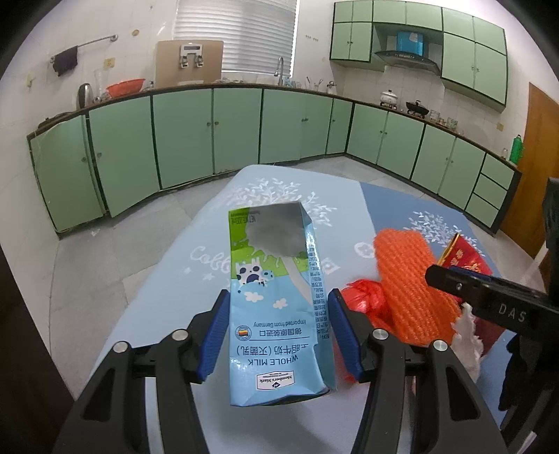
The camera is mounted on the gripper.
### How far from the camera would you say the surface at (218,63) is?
About 1.20 metres

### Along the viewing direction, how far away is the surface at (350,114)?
About 2.19 metres

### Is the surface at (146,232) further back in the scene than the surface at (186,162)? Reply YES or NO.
NO

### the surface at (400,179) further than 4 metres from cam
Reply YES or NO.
NO

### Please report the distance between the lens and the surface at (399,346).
About 0.06 metres

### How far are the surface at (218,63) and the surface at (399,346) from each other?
About 1.87 metres

